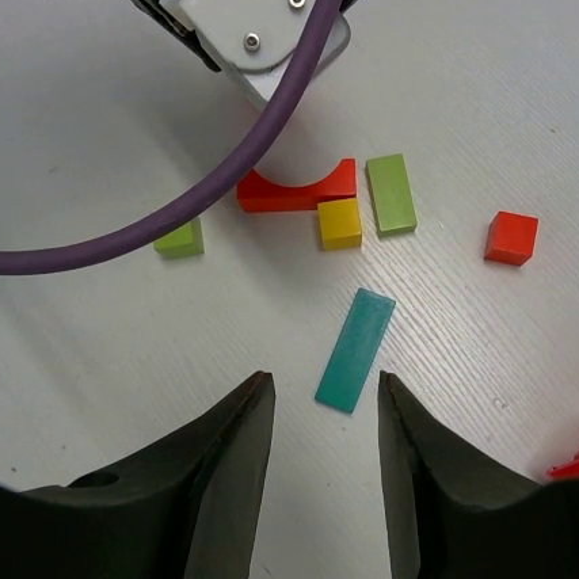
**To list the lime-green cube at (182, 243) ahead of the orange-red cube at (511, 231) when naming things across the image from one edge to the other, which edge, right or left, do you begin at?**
left

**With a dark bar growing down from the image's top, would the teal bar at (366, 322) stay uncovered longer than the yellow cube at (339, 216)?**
yes

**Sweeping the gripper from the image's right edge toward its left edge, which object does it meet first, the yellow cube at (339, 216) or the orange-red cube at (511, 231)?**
the orange-red cube

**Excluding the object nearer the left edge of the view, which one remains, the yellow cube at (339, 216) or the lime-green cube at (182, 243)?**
the yellow cube

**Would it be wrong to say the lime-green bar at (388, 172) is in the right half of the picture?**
no

